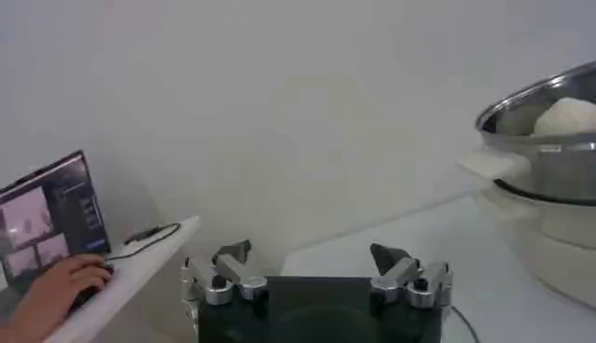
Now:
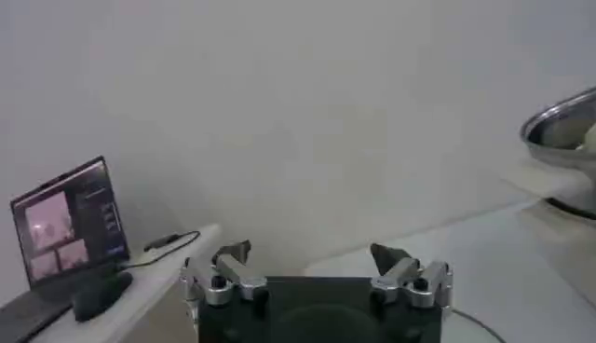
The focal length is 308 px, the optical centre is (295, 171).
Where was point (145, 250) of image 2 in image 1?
[126, 242]
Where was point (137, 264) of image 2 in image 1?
[118, 256]
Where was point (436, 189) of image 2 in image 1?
[408, 179]
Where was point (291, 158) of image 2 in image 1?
[270, 151]
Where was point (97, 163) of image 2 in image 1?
[76, 157]
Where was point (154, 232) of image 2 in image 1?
[135, 226]
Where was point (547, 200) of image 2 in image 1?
[496, 183]
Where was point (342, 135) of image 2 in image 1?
[318, 128]
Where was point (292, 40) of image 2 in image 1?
[269, 35]
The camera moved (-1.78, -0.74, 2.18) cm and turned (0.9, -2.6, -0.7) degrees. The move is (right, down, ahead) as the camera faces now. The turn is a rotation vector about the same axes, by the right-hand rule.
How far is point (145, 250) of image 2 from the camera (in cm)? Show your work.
Same point in image 1: (126, 242)
Lens distortion: small
Without the rotation = (126, 242) rotated by (-0.9, 2.6, 0.7) degrees = (142, 243)
Shift in y = 243 - 250 = -7 px, too small to triangulate
Depth by eye: about 70.7 cm
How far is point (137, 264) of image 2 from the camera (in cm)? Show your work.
Same point in image 1: (118, 256)
Lens distortion: small
Without the rotation = (118, 256) rotated by (-0.9, 2.6, 0.7) degrees = (134, 257)
Shift in y = 257 - 264 = -7 px, too small to triangulate
Depth by eye: about 64.0 cm
